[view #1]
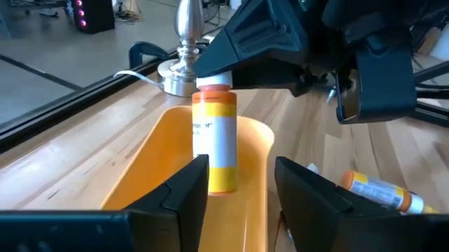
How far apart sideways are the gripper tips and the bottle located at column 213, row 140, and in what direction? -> left: 1.9 cm
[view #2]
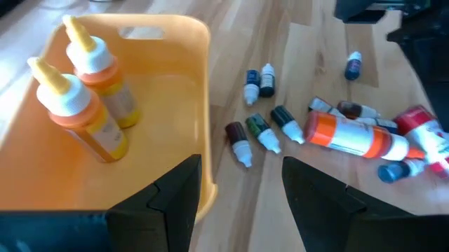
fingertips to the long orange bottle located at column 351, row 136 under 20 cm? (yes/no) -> yes
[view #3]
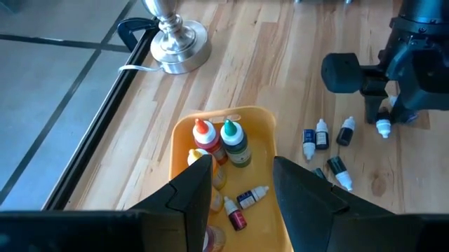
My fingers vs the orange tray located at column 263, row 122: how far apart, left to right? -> right: 4.4 cm
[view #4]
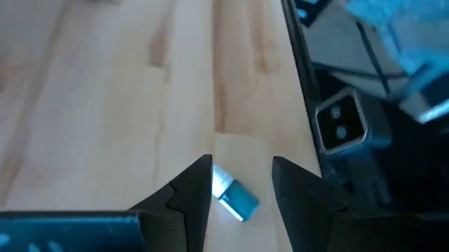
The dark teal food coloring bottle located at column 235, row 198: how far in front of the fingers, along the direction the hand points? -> approx. 2.8 cm
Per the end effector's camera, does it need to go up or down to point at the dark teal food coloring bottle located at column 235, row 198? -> down
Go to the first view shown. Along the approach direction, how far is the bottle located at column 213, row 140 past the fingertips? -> approx. 4.8 cm
